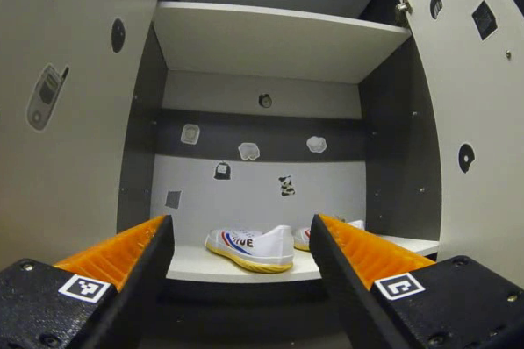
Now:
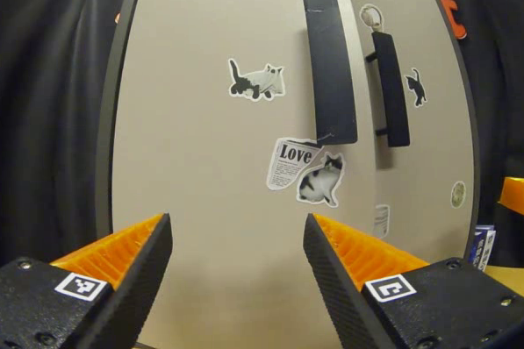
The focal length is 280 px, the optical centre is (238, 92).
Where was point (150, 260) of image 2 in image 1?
on the gripper
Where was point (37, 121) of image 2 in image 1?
hidden
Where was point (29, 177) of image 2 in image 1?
hidden
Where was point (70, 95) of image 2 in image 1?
hidden
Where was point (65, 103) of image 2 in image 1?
hidden
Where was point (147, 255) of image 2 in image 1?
on the gripper
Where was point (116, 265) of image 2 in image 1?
on the gripper
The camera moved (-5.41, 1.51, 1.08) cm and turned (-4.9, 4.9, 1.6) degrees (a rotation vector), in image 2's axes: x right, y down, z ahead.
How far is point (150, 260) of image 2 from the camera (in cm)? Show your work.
Same point in image 1: it moves with the camera, so can't triangulate
Depth ≈ 10.1 cm
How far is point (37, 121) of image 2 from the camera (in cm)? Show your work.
Same point in image 1: hidden, so can't triangulate
Depth ≈ 62.3 cm
